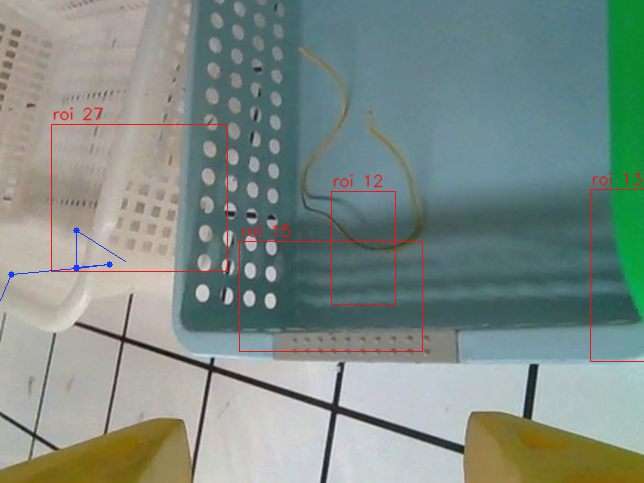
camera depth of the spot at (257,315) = 31.0cm
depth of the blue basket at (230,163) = 30.8cm
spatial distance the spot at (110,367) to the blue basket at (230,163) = 22.1cm
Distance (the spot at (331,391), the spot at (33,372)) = 32.5cm
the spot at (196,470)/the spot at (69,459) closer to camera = the spot at (69,459)
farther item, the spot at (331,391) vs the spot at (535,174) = the spot at (331,391)
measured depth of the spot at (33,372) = 51.0cm
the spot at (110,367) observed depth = 44.1cm
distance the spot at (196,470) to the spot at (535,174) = 26.7cm
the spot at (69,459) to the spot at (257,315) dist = 23.4cm
